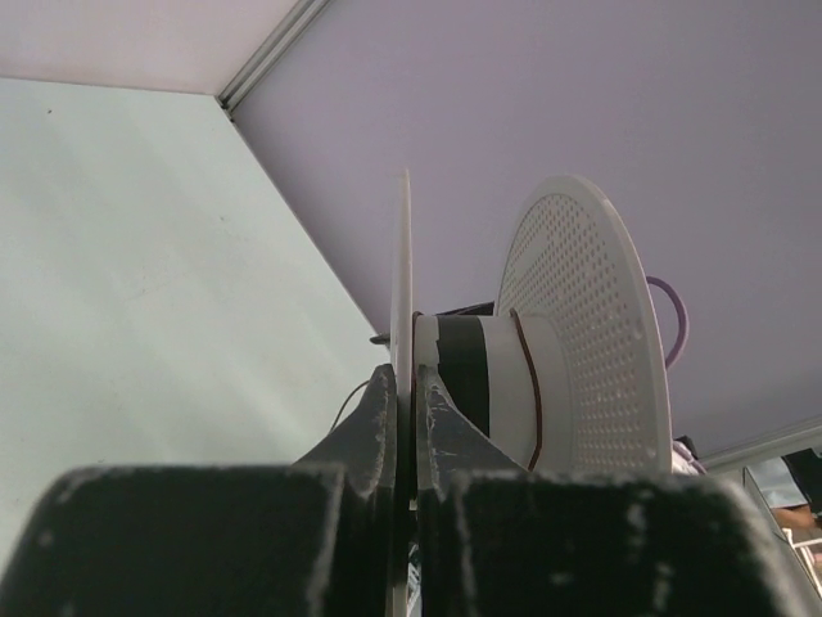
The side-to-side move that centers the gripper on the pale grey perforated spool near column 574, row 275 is 64 millimetres right.
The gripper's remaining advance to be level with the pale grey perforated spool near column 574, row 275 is 50 millimetres.
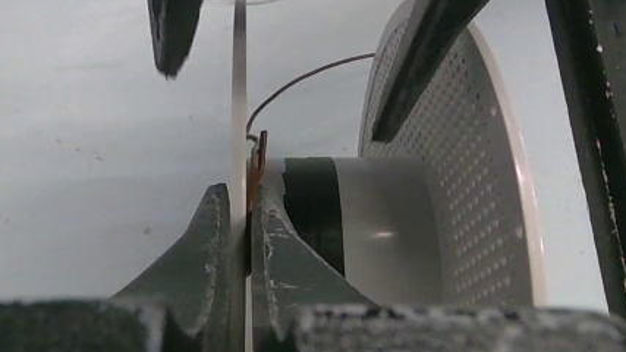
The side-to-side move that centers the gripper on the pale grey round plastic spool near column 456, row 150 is 62 millimetres right.
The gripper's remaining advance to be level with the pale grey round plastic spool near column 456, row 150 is 18 millimetres.
